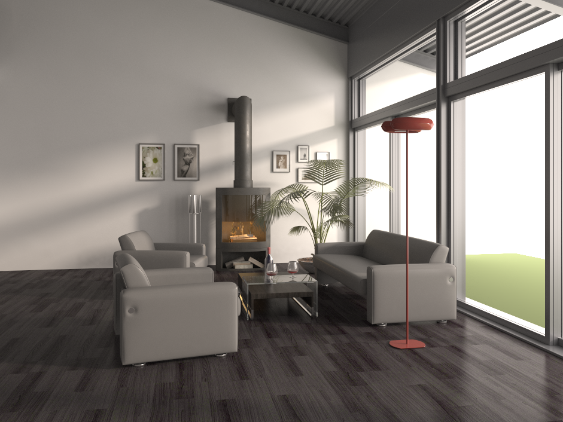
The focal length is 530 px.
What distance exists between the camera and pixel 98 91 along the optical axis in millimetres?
8082

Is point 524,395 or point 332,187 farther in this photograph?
point 332,187

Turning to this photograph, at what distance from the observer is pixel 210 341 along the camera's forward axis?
12.8ft

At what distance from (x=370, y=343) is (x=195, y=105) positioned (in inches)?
209

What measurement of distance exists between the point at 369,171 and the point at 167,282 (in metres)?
5.17

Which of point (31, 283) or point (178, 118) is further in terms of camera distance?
point (178, 118)

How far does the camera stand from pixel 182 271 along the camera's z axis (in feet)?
15.2

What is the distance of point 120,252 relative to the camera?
5898 mm

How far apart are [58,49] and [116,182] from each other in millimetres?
2186

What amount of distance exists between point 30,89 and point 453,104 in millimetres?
6093

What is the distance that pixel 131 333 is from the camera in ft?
12.2

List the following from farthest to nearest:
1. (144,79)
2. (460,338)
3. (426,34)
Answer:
(144,79), (426,34), (460,338)

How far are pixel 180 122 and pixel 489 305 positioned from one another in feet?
17.2

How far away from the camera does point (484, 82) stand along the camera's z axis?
485cm

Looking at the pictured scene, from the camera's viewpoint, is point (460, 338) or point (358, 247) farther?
point (358, 247)

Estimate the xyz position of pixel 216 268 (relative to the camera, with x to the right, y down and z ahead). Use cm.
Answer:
(-97, 86, 795)

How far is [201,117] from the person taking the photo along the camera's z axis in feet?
27.5

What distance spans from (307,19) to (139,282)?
6.18 metres

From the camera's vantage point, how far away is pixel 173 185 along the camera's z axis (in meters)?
8.36

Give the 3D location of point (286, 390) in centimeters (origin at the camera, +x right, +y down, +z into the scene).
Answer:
(3, 111, 334)

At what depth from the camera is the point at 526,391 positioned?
130 inches

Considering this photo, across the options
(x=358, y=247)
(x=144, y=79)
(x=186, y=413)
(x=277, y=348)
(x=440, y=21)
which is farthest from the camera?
(x=144, y=79)

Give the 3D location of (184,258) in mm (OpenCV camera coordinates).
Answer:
(-1058, 517, 5831)
